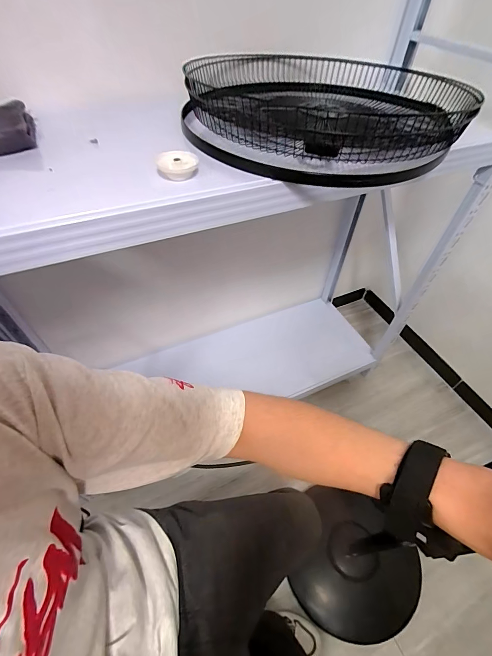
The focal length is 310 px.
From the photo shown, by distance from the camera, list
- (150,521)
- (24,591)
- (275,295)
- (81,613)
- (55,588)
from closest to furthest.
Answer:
(24,591), (55,588), (81,613), (150,521), (275,295)

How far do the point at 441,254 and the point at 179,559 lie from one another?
0.963 metres

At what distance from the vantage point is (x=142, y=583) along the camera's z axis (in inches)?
15.53

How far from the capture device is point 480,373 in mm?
1215

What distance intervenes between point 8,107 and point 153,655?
842 millimetres

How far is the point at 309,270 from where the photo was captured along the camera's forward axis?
122.3cm

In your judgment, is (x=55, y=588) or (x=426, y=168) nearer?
(x=55, y=588)

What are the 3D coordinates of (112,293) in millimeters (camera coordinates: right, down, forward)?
(-428, -107, 1019)

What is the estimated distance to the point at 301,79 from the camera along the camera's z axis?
82.8 cm

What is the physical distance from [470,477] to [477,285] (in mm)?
1271

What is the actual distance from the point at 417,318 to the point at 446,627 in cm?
107.4

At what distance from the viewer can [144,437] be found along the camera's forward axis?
0.859 ft

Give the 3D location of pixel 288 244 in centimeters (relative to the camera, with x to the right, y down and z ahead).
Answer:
(15.5, -29.4, 113.3)

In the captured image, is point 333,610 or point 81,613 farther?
point 333,610

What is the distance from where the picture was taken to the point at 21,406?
217 millimetres

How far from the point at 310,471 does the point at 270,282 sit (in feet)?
3.248

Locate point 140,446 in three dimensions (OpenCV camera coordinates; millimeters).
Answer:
(-91, 103, 262)

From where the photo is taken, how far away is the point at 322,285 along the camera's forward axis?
133.2 cm

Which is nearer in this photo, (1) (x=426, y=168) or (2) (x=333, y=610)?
(1) (x=426, y=168)

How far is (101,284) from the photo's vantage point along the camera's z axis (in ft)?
3.228

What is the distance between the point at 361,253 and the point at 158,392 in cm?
132.4

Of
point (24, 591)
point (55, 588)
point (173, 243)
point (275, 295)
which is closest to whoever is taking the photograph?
point (24, 591)

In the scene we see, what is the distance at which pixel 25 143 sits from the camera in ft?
1.694
